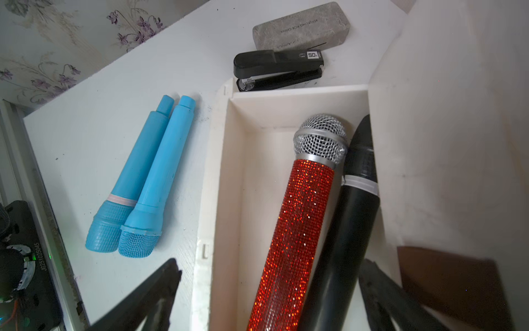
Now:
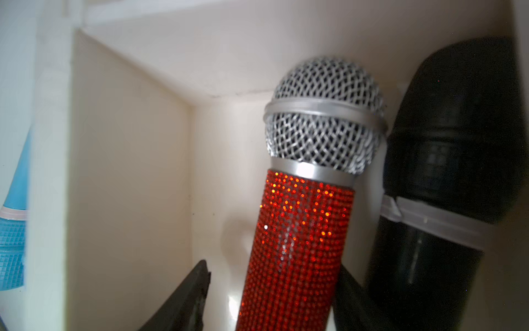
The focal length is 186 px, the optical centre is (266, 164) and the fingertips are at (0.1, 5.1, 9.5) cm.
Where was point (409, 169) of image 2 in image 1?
[353, 163]
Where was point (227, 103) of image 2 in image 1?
[268, 132]
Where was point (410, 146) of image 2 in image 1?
[355, 152]
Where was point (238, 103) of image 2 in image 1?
[273, 132]
